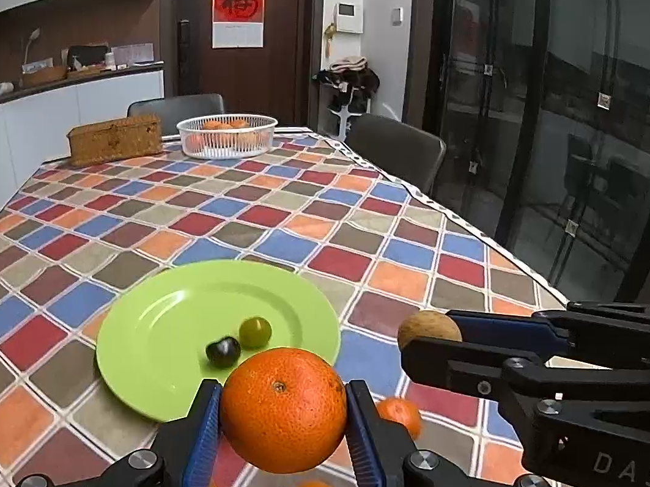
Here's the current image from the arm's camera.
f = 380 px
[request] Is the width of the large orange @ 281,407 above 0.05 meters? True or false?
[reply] False.
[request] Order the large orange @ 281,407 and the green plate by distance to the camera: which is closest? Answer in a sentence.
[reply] Pretty sure it's the large orange.
